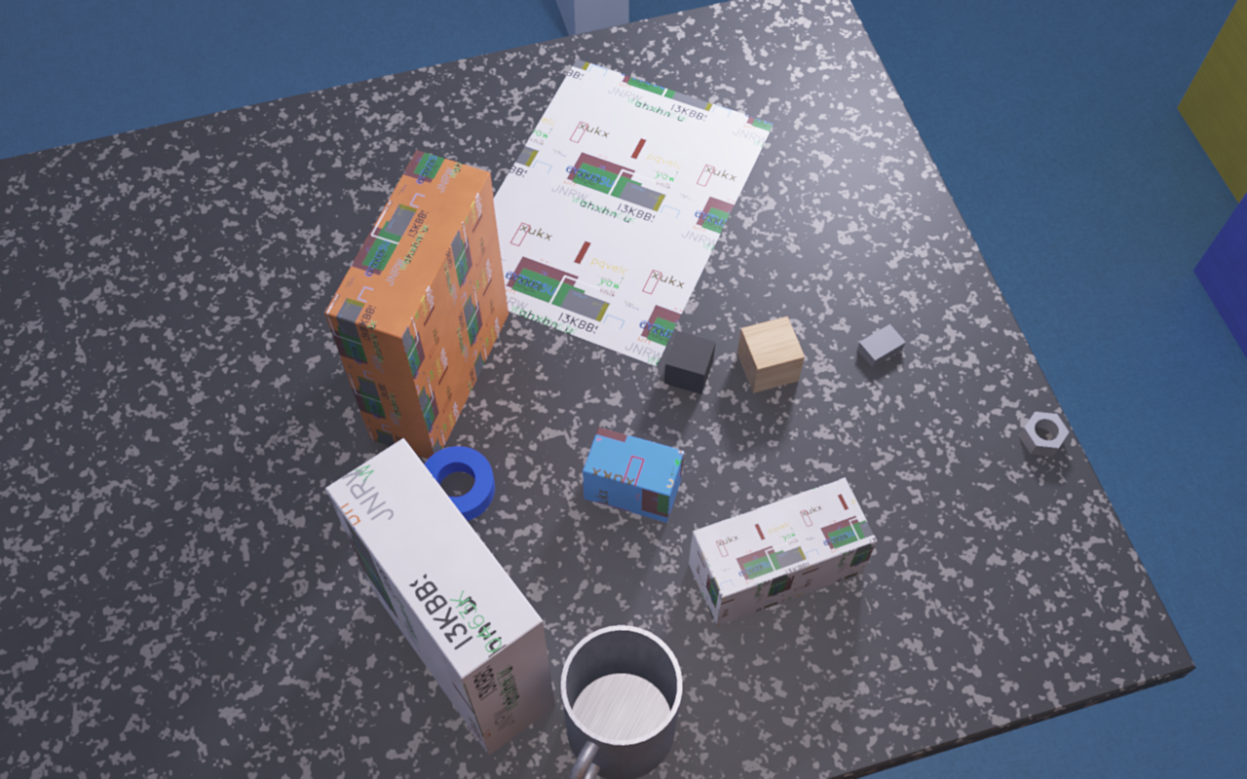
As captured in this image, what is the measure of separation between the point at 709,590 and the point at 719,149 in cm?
46.3

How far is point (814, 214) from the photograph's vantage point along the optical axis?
122.8 cm

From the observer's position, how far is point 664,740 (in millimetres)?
926

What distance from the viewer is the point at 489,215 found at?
1029 mm

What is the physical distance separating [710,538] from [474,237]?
29.4 cm

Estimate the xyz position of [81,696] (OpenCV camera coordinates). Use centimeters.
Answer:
(-41.5, 23.5, 100.4)

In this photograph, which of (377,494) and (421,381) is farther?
(421,381)

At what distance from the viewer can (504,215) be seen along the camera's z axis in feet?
4.019

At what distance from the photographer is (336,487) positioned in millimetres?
871

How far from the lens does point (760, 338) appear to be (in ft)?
3.652

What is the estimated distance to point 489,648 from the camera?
2.684ft

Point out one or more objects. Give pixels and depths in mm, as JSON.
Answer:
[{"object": "box", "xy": [780, 551], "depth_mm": 992}]

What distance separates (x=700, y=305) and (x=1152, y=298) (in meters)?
1.380

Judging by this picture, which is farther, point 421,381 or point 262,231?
point 262,231

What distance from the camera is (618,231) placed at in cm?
121.7

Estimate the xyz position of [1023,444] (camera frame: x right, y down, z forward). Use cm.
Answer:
(33.9, 4.7, 111.3)

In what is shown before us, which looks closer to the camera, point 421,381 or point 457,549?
point 457,549

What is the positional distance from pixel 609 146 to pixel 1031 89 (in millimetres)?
1498
